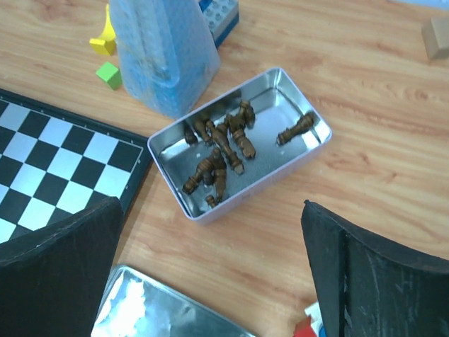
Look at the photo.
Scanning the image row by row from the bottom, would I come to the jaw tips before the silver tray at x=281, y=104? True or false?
True
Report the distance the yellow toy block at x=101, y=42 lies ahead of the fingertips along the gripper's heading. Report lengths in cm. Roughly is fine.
34 cm
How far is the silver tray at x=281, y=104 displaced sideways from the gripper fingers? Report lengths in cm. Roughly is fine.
8 cm right
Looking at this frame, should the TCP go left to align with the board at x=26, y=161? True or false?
True
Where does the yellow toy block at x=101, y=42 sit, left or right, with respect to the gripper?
Left
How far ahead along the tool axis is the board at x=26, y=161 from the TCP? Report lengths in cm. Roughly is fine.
18 cm
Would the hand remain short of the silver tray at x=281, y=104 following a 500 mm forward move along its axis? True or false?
False
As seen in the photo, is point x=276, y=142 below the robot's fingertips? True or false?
False
